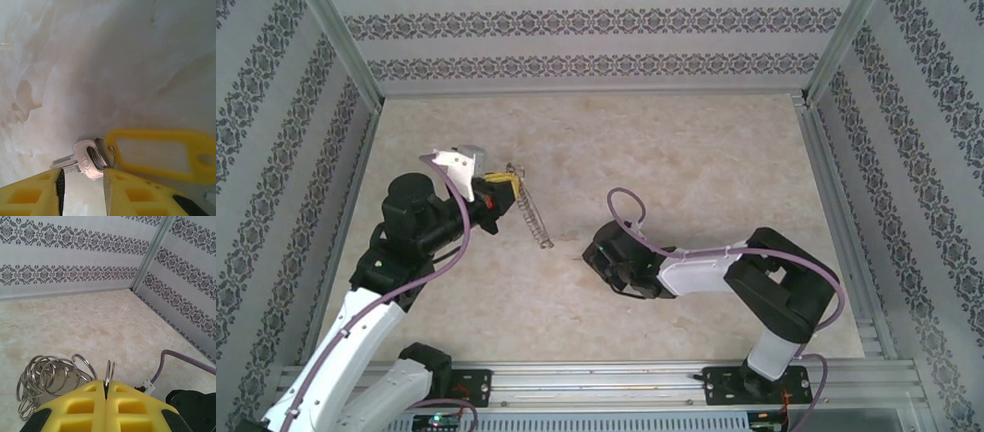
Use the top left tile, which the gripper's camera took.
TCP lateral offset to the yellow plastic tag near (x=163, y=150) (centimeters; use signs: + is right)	3.3
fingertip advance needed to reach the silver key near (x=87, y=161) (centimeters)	1.3
